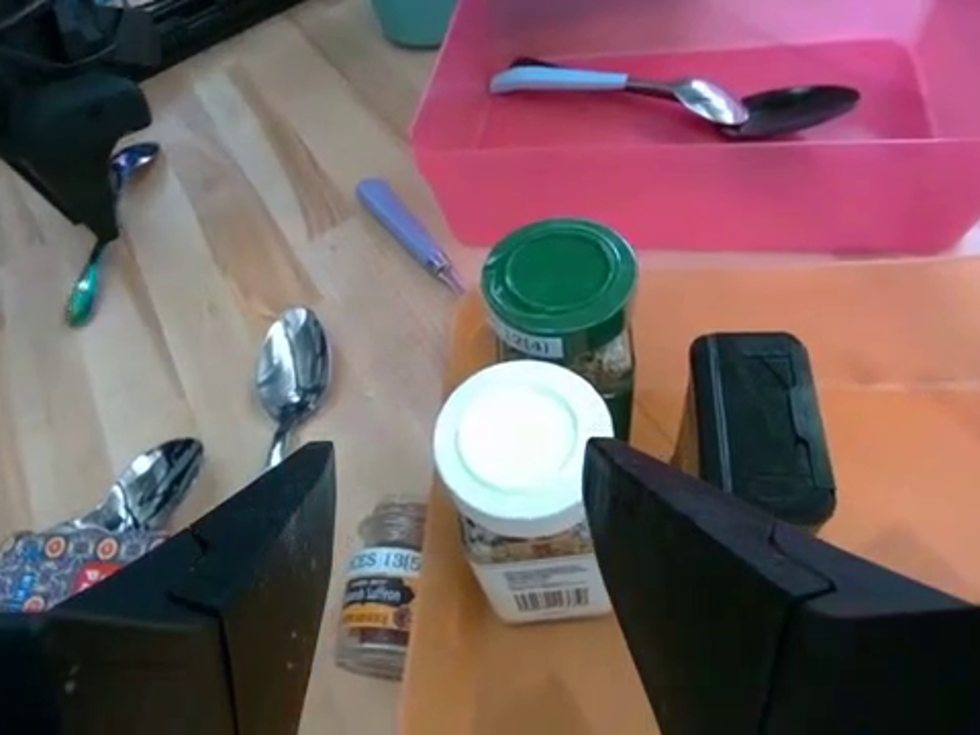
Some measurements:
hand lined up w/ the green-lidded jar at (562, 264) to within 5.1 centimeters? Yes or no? Yes
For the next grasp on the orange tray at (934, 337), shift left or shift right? Right
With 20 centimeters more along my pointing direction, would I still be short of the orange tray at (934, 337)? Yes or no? No
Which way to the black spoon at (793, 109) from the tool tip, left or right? Right
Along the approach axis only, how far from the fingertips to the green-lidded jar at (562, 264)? 9.5 centimeters
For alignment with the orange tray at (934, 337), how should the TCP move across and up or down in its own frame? Right by 17.9 centimeters, then down by 2.0 centimeters
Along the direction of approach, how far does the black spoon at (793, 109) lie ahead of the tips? 26.7 centimeters
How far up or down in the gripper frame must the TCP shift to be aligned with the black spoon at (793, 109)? Up by 5.9 centimeters
